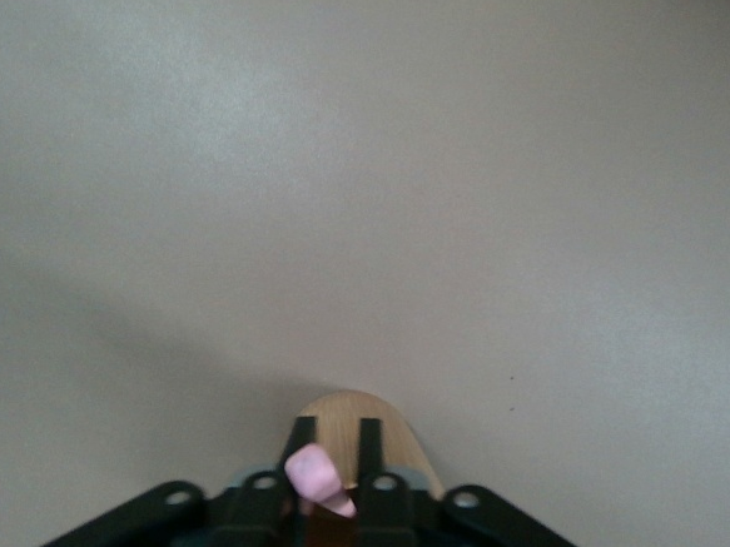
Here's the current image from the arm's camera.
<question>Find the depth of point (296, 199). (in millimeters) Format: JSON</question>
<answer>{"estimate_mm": 291}</answer>
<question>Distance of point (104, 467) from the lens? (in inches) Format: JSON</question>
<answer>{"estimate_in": 11.2}</answer>
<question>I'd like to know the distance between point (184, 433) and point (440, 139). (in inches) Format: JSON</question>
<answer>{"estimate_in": 9.2}</answer>
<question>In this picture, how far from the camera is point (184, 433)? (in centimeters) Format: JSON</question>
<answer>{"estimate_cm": 28.8}</answer>
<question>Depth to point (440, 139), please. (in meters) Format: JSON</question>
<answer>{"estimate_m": 0.296}</answer>
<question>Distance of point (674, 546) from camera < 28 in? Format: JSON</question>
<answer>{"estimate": true}</answer>
